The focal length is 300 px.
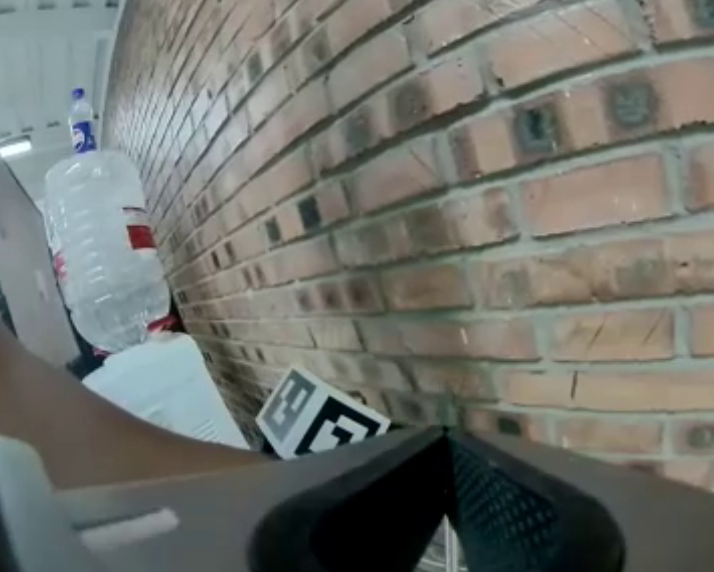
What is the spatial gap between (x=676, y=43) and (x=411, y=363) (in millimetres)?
411

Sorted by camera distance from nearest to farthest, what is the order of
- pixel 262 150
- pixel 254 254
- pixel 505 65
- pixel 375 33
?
pixel 505 65 < pixel 375 33 < pixel 262 150 < pixel 254 254

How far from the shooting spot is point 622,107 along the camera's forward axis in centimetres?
14.0

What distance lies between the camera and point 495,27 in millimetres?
182

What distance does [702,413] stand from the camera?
0.476 feet

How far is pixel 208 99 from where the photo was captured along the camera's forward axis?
0.55m

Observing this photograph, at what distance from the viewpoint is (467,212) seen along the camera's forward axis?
25.7cm

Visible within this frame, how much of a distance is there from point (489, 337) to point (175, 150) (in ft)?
2.86

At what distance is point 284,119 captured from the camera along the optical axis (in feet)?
1.31

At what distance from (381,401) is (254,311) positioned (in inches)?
13.79

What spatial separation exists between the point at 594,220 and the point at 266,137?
44.2cm

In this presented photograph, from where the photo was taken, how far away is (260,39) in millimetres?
391

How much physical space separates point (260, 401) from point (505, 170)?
90.1cm

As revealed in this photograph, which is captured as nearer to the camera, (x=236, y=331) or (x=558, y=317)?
(x=558, y=317)

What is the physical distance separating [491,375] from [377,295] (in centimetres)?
16.6

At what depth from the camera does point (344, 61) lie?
11.75 inches

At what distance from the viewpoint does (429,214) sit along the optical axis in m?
0.29

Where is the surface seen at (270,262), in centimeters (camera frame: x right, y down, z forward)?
(-15.0, -3.9, 54.2)

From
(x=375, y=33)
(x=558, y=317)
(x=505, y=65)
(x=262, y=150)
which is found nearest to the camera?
(x=505, y=65)

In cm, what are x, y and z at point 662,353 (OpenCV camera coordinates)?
(24.2, 5.9, 16.5)

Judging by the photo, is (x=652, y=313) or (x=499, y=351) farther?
(x=499, y=351)

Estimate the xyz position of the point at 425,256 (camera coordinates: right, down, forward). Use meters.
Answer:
(0.069, -0.030, 0.307)
